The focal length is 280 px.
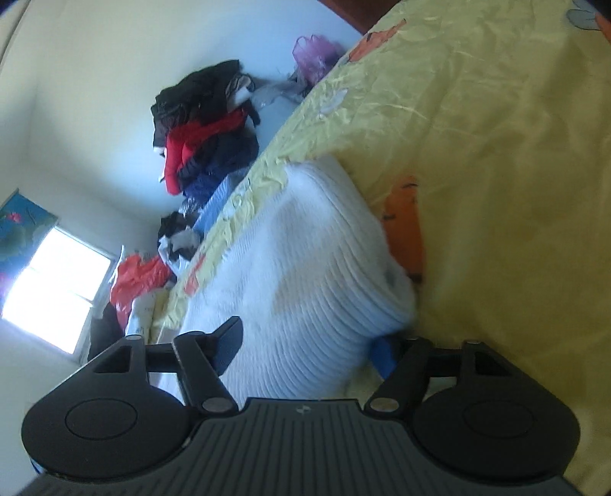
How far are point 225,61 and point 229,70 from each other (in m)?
0.123

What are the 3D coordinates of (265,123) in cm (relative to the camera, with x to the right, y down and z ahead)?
(-21.9, -78.0, 154.4)

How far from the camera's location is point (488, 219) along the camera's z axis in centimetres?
11.1

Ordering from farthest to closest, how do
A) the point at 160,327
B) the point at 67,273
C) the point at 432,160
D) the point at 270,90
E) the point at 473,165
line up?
1. the point at 67,273
2. the point at 270,90
3. the point at 160,327
4. the point at 432,160
5. the point at 473,165

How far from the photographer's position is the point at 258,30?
60.11 inches

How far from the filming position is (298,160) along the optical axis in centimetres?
35.7

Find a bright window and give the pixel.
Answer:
(54, 294)

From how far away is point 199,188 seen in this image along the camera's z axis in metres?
1.513

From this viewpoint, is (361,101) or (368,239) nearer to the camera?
(368,239)

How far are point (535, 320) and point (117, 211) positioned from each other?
3.203 m

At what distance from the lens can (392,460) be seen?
3.9 centimetres

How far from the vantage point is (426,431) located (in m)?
0.045

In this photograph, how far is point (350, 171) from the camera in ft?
0.782

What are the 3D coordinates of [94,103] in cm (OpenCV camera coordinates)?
(-180.2, -131.4, 170.1)

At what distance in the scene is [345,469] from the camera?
0.125ft

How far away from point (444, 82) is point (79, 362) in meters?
2.435

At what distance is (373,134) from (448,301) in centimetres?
17.7

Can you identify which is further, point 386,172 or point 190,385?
point 386,172
